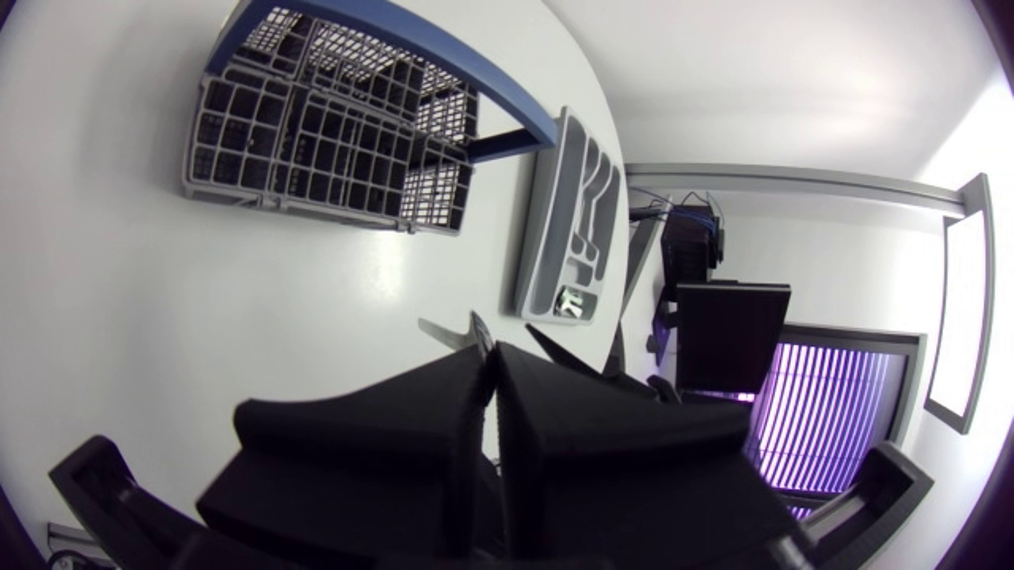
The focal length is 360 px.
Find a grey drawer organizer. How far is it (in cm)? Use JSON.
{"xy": [575, 187], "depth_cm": 61.2}
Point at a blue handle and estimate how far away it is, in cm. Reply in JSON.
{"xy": [371, 16], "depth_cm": 11.4}
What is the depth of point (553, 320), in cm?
61.6
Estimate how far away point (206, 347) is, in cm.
23.1
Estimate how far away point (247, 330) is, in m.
0.26
